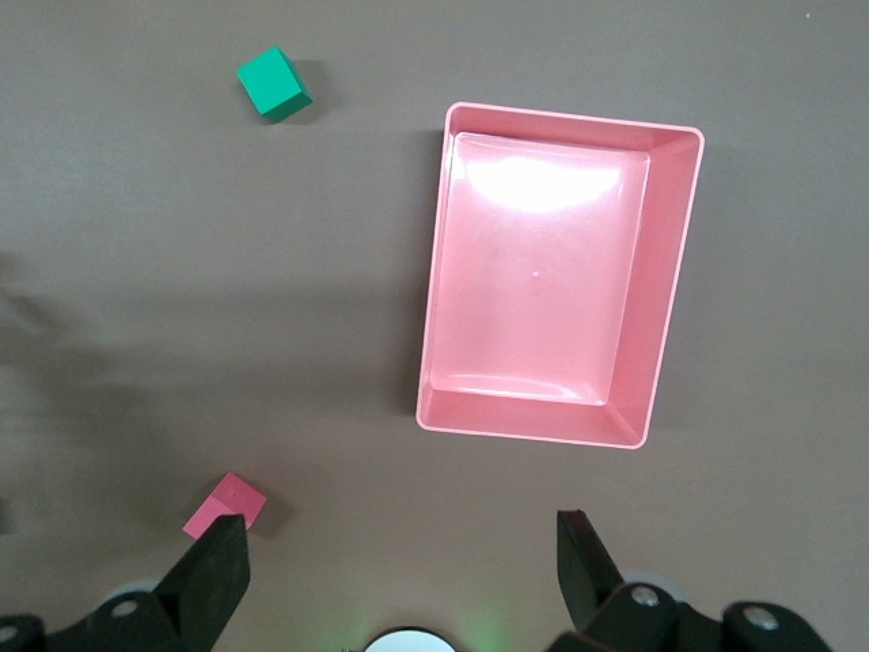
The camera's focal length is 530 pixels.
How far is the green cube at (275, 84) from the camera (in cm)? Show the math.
Actual size ≈ 5.2 cm
Opposite edges: (251, 98), (295, 73)
Apparent size = √((295 - 251)² + (98 - 73)²) = 51 px
Depth = focal length × actual size / apparent size = 530 × 5.2 / 51 = 54.0 cm
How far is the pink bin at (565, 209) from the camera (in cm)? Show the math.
Actual size ≈ 33.2 cm
Opposite edges: (541, 438), (576, 116)
Apparent size = √((576 - 541)² + (438 - 116)²) = 324 px
Depth = focal length × actual size / apparent size = 530 × 33.2 / 324 = 54.3 cm
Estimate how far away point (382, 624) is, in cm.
73.1
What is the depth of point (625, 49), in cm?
56.0
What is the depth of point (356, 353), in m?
0.64
